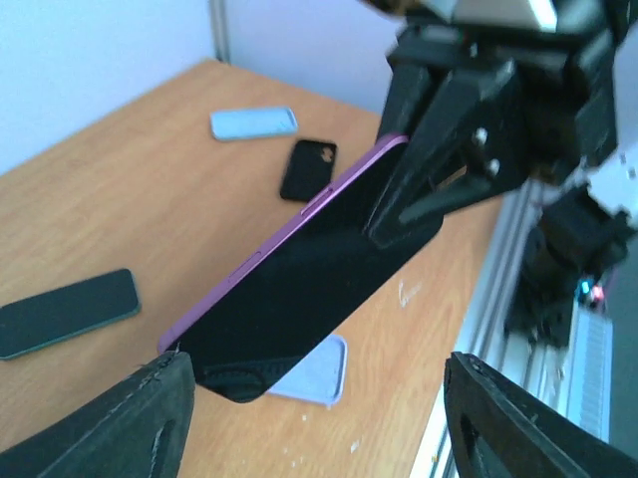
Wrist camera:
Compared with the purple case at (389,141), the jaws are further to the left in the image.
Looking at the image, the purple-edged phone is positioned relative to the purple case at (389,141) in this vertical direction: down.
